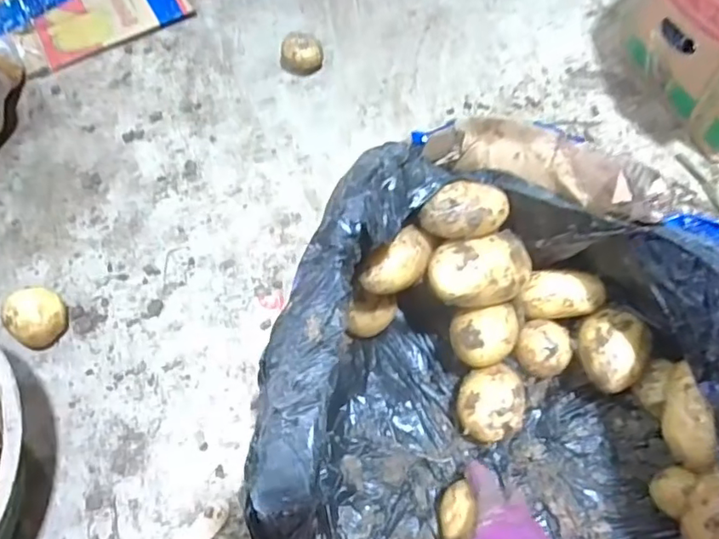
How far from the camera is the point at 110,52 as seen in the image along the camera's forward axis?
34.74 inches

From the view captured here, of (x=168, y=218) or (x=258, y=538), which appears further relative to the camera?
(x=168, y=218)

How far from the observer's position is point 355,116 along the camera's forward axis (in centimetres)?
82.6

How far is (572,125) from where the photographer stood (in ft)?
2.69

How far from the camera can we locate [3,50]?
81.7 cm

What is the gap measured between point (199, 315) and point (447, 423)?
1.067ft

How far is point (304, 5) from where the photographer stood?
943 millimetres

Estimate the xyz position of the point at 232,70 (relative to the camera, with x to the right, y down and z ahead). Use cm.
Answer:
(-20.5, -32.0, 86.9)

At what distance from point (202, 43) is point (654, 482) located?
0.88 m

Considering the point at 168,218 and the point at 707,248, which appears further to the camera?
the point at 168,218

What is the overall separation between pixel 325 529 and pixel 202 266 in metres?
0.36

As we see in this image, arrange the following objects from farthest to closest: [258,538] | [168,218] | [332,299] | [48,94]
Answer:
[48,94], [168,218], [332,299], [258,538]

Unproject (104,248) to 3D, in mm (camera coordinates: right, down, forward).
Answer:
(-343, -28, 717)

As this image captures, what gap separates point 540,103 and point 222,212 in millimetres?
505

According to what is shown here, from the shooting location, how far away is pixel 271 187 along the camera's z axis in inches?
30.02

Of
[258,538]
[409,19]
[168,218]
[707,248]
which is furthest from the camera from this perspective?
[409,19]

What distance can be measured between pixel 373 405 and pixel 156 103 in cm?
57.7

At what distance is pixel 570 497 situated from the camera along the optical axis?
1.846 feet

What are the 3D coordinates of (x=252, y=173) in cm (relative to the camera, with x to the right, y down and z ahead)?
(-15.4, -13.8, 77.4)

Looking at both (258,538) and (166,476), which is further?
(166,476)

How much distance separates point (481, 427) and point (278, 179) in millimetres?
428

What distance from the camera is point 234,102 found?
0.84 meters

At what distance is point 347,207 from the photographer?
1.449ft
